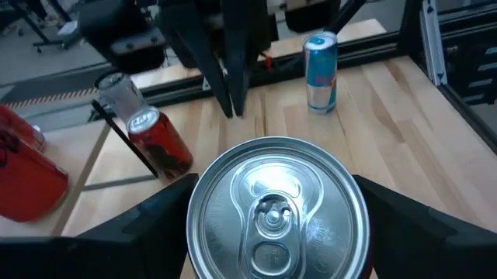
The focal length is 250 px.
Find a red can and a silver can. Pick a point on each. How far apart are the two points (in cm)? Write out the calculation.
Red can: pixel (152, 134), depth ≈ 36.6 cm
Silver can: pixel (278, 221), depth ≈ 7.3 cm
Gap across the image ≈ 15.5 cm
Depth gap = 36.6 - 7.3 = 29.3 cm
Straight-line distance = √(gap across the image² + depth gap²) = √(15.5² + 29.3²) = 33.1 cm
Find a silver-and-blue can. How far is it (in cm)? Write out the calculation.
Location: (321, 43)
Edges: (305, 72), (336, 72)
Size in the image = 336 - 305 = 31 px
Real size ≈ 5.0 cm
Distance from the camera = focal length · real size / size in the image = 250 · 5.0 / 31 = 40.3 cm
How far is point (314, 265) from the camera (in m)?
0.069
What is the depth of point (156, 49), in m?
0.204
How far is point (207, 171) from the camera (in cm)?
8.3
